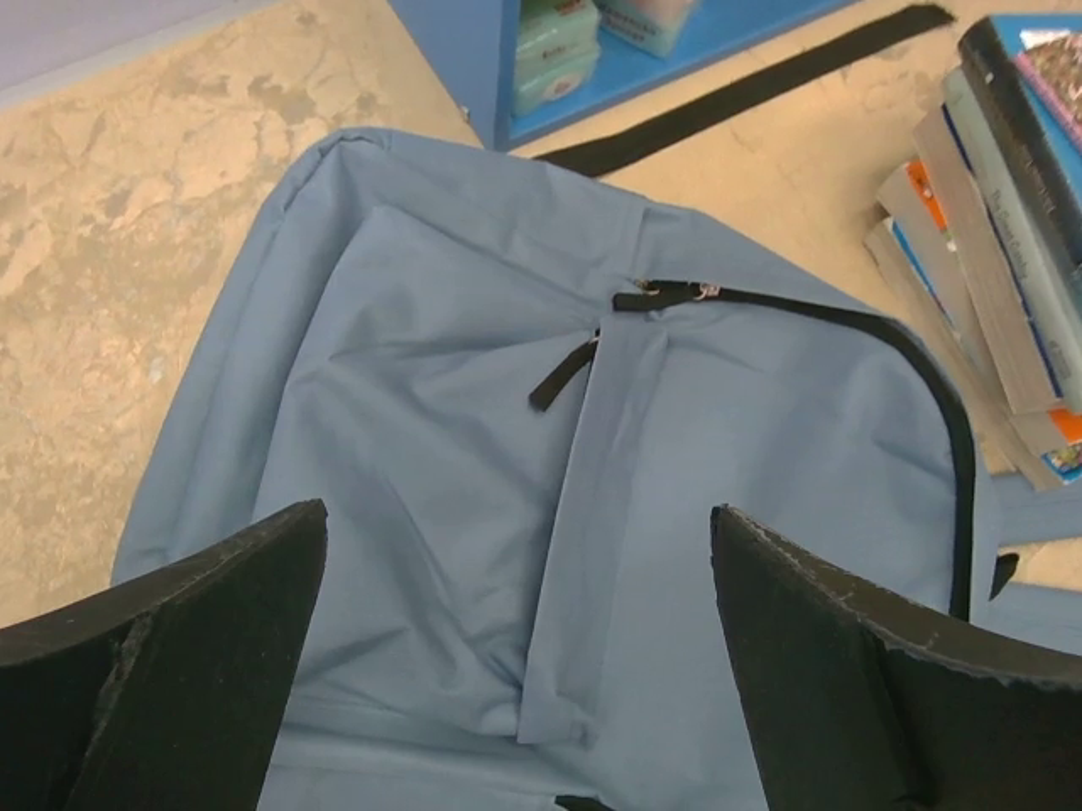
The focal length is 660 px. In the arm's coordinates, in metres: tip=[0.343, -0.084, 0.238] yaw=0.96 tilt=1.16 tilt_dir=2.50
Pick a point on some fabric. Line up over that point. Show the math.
Fabric: at (516, 598)
Spot straight below the gripper: (501, 578)
Gap right in the image ~ 0.008 m
Gap up in the image ~ -0.009 m
Image right, in the arm's axes = (cos(yaw), sin(yaw)) = (cos(0.96), sin(0.96)) = (0.574, 0.819)
Image up, in the arm's axes = (-sin(yaw), cos(yaw)) = (-0.819, 0.574)
Move = gap right * image right + gap up * image up = 0.008 * (0.574, 0.819) + (-0.009) * (-0.819, 0.574) = (0.012, 0.001) m
Goal = tip + move = (0.343, -0.084) + (0.012, 0.001) = (0.355, -0.083) m
Length of the move = sqrt(0.012**2 + 0.001**2) = 0.012 m
Lined up before the move (within 0.02 m)? 0.012 < 0.02, so yes
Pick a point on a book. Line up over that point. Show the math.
Book: at (1045, 294)
Spot straight below the gripper: (501, 578)
Gap right in the image ~ 0.288 m
Gap up in the image ~ 0.148 m
Image right, in the arm's axes = (cos(yaw), sin(yaw)) = (cos(0.96), sin(0.96)) = (0.574, 0.819)
Image up, in the arm's axes = (-sin(yaw), cos(yaw)) = (-0.819, 0.574)
Move = gap right * image right + gap up * image up = 0.288 * (0.574, 0.819) + 0.148 * (-0.819, 0.574) = (0.044, 0.321) m
Goal = tip + move = (0.343, -0.084) + (0.044, 0.321) = (0.387, 0.237) m
Length of the move = sqrt(0.044**2 + 0.321**2) = 0.324 m
Lined up before the move (within 0.02 m)? 0.324 >= 0.02, so no
